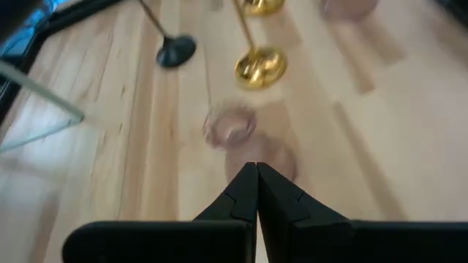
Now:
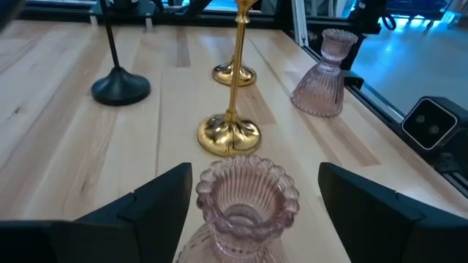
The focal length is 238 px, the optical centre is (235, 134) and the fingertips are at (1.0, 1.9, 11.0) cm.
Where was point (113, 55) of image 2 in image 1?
[160, 30]
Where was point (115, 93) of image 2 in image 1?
[173, 58]
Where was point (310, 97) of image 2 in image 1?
[336, 4]
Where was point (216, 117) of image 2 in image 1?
[246, 56]
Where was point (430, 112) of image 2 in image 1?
out of view
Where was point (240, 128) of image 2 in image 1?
[267, 59]
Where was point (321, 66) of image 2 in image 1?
out of view
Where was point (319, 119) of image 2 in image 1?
[348, 25]
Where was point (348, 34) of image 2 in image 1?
out of view
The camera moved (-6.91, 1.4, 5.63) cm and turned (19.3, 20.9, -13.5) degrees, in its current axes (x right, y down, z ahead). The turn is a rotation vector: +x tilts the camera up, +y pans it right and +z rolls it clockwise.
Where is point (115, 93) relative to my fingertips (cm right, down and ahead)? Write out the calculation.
Match in image 1: (173, 58)
Lens distortion: small
With the camera's turn undone = (173, 58) rotated by (-19.3, -20.9, 13.5) degrees = (87, 111)
Shift in x = 87 - 115 = -28 px
Pixels from centre = 87 - 235 = -148 px
Depth = (focal length × move right - pixels from centre × move ahead) / shift = (238 × (-6.91) - (-148) × 5.63) / (-28) = (-1644.58 - (-833.24)) / (-28) = -811.34 / (-28) = 29.0 cm
Right of the camera = (x - centre x) × depth / focal length = (115 - 235) × 29.0 / 238 = -14.6 cm
Down from the camera = (y - centre y) × depth / focal length = (93 - 134) × 29.0 / 238 = -5.0 cm
Offset = (right, down, depth) - fingertips = (-14.6, -5.0, 29.0) - (1.0, 1.9, 11.0) = (-15.6, -6.9, 18.0) cm
Would the fingertips close on that exact spot? no
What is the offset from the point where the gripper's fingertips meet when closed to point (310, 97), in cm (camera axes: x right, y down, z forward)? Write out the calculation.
Match in image 1: (336, 4)
Lens distortion: small
With the camera's turn undone = (336, 4) rotated by (-19.3, -20.9, 13.5) degrees = (253, 114)
Shift in x = 253 - 310 = -57 px
Pixels from centre = 253 - 235 = 18 px
Depth = (focal length × move right - pixels from centre × move ahead) / shift = (238 × (-6.91) - 18 × 5.63) / (-57) = (-1644.58 - 101.34) / (-57) = -1745.92 / (-57) = 30.6 cm
Right of the camera = (x - centre x) × depth / focal length = (310 - 235) × 30.6 / 238 = 9.6 cm
Down from the camera = (y - centre y) × depth / focal length = (97 - 134) × 30.6 / 238 = -4.8 cm
Offset = (right, down, depth) - fingertips = (9.6, -4.8, 30.6) - (1.0, 1.9, 11.0) = (8.6, -6.7, 19.6) cm
Would the fingertips close on that exact spot? no
